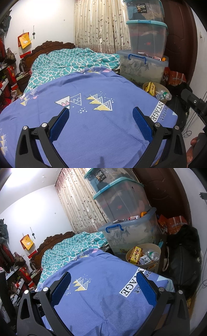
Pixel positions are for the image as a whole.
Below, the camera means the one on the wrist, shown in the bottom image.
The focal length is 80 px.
<question>Is it the case that the spot at (101, 307) is closer to the camera than the yellow box at (135, 255)? Return a boolean.</question>
<answer>true</answer>
<question>Please give distance of the yellow box at (135, 255) from the spot at (121, 204). (Unit: cm)</question>
<answer>~38.0 cm</answer>
<question>So how far away from us is the spot at (81, 188) in this picture? (Unit: cm)</question>
<answer>~130.2 cm</answer>
<question>From this vantage point, how far off is the spot at (121, 197)? (Unit: cm)</question>
<answer>~46.8 cm</answer>
<question>Compare the depth of the spot at (168, 279) and the spot at (53, 237). Which is farther?</question>
<answer>the spot at (53, 237)</answer>
